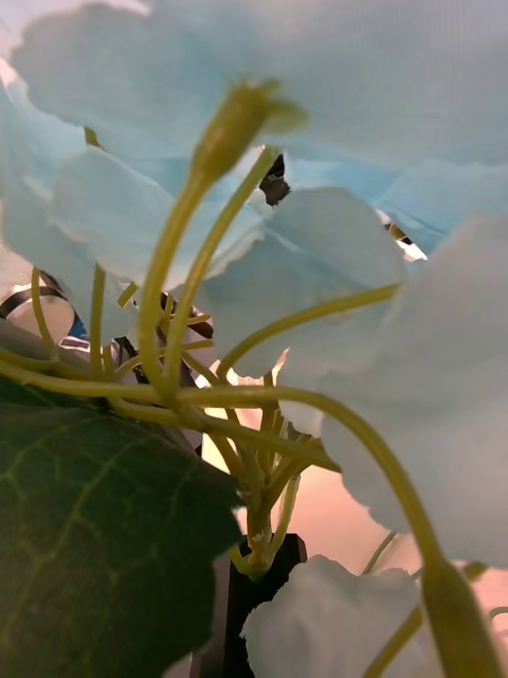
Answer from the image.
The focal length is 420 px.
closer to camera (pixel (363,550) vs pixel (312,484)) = pixel (363,550)
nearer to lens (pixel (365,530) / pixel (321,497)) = pixel (365,530)
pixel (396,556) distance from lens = 43 centimetres
